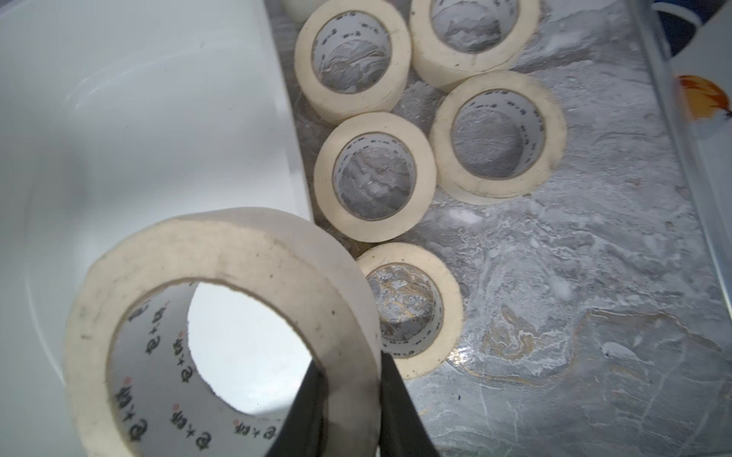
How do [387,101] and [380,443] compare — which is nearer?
[380,443]

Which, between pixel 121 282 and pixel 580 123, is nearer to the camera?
pixel 121 282

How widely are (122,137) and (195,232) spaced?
0.361m

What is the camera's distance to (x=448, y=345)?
22.9cm

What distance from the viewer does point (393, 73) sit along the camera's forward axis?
0.251 metres

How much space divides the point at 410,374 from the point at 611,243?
0.230 m

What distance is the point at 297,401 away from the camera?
71 mm

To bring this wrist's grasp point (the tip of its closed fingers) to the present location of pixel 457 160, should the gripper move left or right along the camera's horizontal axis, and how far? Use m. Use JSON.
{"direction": "right", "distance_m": 0.096}

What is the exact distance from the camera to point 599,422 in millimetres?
241

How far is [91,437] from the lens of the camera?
0.087m

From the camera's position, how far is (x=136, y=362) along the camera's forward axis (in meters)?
0.094

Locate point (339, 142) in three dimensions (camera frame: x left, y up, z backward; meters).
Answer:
(0.014, 0.075, -0.252)

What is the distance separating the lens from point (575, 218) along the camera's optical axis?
0.841ft

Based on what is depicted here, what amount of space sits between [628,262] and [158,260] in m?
0.367

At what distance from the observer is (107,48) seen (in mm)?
316

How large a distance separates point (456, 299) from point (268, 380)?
212mm

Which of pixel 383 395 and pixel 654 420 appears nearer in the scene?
pixel 383 395

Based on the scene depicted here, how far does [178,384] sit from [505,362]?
0.277 metres

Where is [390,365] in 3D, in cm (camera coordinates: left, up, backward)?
(-1.2, -4.4, -8.5)

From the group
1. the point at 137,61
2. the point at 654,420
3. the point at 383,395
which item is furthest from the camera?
the point at 137,61

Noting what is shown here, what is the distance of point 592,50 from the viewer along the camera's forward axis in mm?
265

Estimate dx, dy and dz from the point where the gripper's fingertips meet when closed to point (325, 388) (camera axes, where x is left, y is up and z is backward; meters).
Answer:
(0.009, 0.005, 0.020)

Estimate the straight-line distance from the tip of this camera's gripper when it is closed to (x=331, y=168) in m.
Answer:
0.188

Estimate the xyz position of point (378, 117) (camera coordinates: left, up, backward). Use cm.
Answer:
(-2.4, 9.7, -25.0)

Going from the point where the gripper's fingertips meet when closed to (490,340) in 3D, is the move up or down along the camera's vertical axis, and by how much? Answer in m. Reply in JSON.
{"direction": "down", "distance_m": 0.060}

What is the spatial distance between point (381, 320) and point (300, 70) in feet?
0.843

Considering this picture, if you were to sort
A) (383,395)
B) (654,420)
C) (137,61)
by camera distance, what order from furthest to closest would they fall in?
(137,61)
(654,420)
(383,395)
